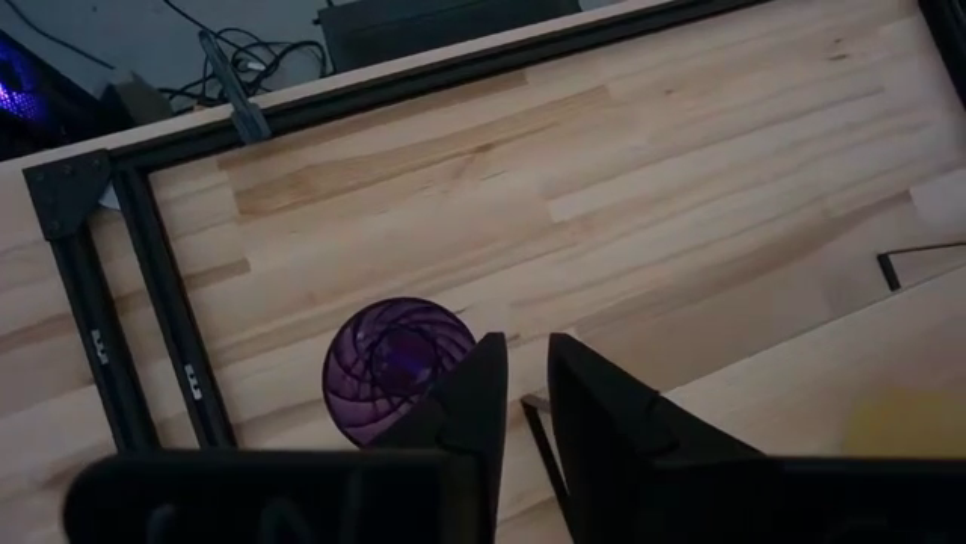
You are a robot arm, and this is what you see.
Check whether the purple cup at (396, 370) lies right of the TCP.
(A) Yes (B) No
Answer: (B)
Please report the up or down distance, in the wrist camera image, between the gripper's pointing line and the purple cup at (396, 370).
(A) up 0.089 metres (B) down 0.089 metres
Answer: (B)
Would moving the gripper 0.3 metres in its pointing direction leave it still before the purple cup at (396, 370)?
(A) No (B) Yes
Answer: (A)
